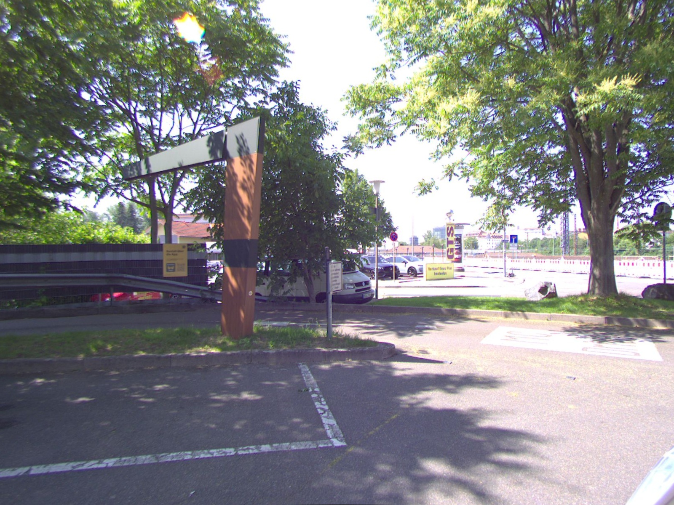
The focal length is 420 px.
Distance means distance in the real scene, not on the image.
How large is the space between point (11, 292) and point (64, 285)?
105 centimetres

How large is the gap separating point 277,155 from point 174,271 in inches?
183

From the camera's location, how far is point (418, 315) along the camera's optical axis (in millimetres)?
9441

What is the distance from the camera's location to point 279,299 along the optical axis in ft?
36.8

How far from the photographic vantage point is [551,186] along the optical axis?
12.3 m

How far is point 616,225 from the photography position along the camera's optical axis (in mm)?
9973

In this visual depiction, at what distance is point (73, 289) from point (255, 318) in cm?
478

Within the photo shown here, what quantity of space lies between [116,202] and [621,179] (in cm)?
1280

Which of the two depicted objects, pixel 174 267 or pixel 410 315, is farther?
pixel 174 267

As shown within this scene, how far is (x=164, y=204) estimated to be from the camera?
12652 mm

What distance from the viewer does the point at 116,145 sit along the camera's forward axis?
14076 mm

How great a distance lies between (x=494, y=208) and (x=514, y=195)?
231 centimetres

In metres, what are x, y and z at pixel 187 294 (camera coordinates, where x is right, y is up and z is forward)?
(-3.81, -1.04, 10.76)

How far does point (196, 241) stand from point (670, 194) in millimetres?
11574

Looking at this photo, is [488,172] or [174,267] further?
[488,172]

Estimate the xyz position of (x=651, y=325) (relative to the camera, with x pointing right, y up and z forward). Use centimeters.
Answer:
(614, -137, 809)

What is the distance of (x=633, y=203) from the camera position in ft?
34.0

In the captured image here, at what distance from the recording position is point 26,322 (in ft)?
27.5

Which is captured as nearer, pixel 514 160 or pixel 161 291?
pixel 161 291

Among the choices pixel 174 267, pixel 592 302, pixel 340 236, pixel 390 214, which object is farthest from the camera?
pixel 390 214

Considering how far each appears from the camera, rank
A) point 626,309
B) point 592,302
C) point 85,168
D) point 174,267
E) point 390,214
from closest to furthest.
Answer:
point 626,309
point 592,302
point 174,267
point 85,168
point 390,214

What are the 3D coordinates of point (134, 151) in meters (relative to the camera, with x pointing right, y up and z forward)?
(-5.95, 2.86, 12.31)

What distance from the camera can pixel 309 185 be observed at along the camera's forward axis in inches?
400
